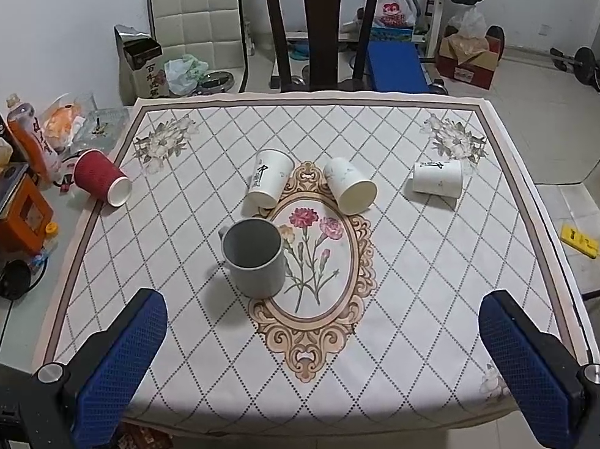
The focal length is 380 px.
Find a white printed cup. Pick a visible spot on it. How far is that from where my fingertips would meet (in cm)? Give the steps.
Where the fingertips would meet: pixel (325, 287), depth ≈ 12.9 cm
White printed cup: pixel (353, 190), depth ≈ 61.5 cm
Forward = object depth - fingertip depth = 61.5 - 12.9 = 48.6 cm
Right of the fingertips ≈ 5.0 cm
Down from the fingertips ≈ -2.6 cm
Total distance = √(forward² + right² + down²) = √(48.6² + 5.0² + (-2.6)²) = 48.9 cm
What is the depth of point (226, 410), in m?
0.426
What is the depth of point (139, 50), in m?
1.162
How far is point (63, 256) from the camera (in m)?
0.577
